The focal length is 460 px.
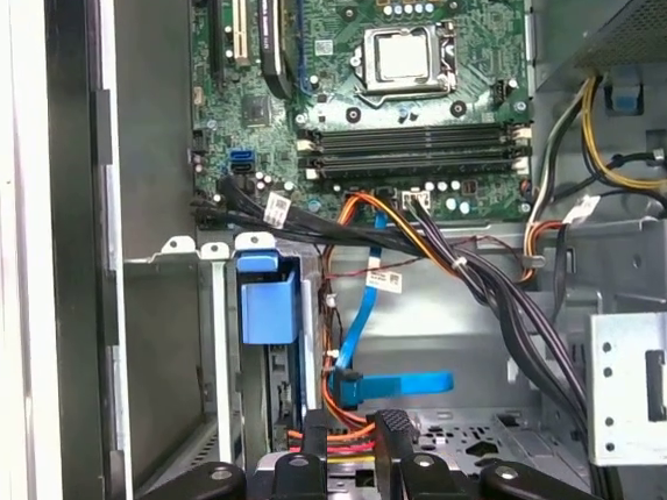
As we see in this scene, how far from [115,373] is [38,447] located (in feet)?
0.847

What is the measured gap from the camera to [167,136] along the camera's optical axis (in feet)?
0.972

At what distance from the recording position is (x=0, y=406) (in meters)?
0.371

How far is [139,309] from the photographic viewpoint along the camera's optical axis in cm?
25.1

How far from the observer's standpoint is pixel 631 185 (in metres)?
0.284

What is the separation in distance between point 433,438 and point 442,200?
6.56 inches

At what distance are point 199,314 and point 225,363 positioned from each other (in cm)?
16.2

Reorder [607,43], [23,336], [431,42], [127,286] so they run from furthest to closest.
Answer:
[23,336]
[431,42]
[607,43]
[127,286]

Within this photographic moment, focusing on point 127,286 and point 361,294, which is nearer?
point 127,286

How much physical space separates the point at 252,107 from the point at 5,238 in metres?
0.235

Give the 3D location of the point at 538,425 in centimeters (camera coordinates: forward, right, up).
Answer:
(32.9, 14.7, -12.6)

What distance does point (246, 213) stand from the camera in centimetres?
28.7

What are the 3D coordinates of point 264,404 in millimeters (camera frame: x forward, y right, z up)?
(203, -31, -68)

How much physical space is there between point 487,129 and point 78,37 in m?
0.254

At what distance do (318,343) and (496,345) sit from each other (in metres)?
0.168

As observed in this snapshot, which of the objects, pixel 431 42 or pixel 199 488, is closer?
pixel 199 488

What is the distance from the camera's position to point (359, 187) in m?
0.331

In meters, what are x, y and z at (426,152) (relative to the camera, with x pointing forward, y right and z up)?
(0.329, 0.066, 0.069)

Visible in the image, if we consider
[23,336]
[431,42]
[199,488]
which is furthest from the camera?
[23,336]

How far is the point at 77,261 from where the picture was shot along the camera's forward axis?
186mm

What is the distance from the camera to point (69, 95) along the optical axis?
18.7 centimetres

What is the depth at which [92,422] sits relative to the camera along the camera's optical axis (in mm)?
185
